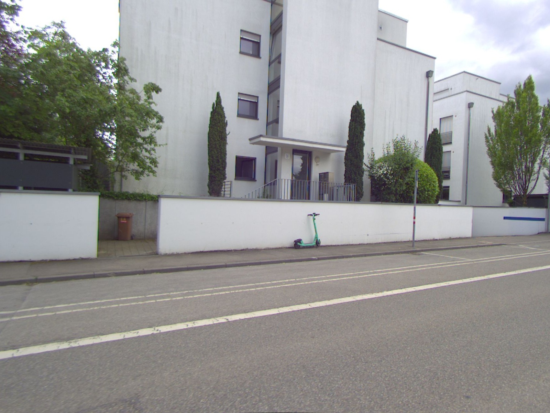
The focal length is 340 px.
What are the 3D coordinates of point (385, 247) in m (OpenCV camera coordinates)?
(4.08, 1.44, 12.34)

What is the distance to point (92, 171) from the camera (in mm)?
12403

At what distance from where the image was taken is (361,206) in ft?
44.5

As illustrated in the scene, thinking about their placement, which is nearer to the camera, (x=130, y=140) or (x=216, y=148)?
(x=130, y=140)

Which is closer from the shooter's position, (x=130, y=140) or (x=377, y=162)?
(x=130, y=140)

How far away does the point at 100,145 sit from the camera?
42.0ft

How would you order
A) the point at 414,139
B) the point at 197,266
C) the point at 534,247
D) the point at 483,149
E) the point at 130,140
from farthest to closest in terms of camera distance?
the point at 483,149 → the point at 414,139 → the point at 534,247 → the point at 130,140 → the point at 197,266

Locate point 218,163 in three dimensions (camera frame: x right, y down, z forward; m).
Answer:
(-2.38, -1.75, 14.32)

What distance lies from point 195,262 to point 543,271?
892 centimetres

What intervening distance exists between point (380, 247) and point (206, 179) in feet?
24.8

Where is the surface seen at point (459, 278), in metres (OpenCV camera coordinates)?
(4.08, 1.54, 7.36)

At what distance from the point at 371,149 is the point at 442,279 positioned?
13.3 m

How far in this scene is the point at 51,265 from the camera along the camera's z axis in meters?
7.67

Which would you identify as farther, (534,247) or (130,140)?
(534,247)

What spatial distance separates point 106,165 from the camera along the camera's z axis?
1340 cm

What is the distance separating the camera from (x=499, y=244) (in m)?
15.0

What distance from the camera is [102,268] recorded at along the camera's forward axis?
25.2 ft

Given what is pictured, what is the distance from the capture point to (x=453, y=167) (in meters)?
27.5

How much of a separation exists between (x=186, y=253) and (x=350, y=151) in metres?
8.99

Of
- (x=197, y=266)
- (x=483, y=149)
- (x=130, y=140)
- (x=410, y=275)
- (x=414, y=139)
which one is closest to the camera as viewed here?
(x=410, y=275)

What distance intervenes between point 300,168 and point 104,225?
10.2 m

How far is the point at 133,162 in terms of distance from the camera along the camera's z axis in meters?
14.2

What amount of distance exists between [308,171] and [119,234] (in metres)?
8.20
